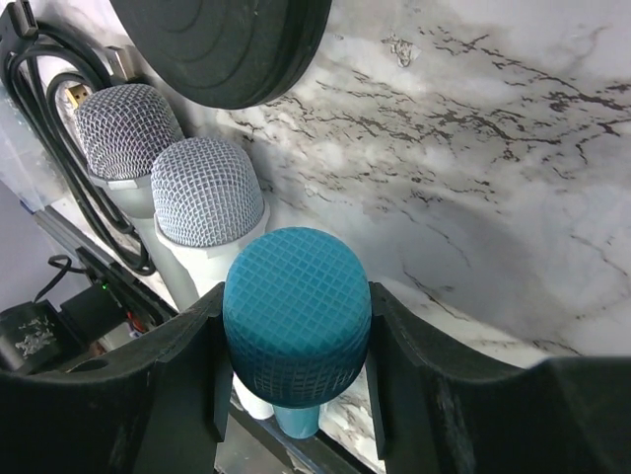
Q1. If the left side of the image is trimmed away right up to the gripper, is the silver microphone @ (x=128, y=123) removed?
A1. yes

Q2. Which way, right or left, should the view swing so the shot moves off the silver microphone and onto the blue mic?
A2. right

Q3. If the photo were rotated 90 degrees clockwise, which would be further right: the blue mic or the silver microphone?
A3. the silver microphone

Q4. Suppose the blue mic were placed in the silver microphone's spot. Would it appear smaller in the camera image than it does now?
A4. yes

Q5. Sorting items by how far they are from the camera, closest first, does the silver microphone come after the blue mic?
A5. yes

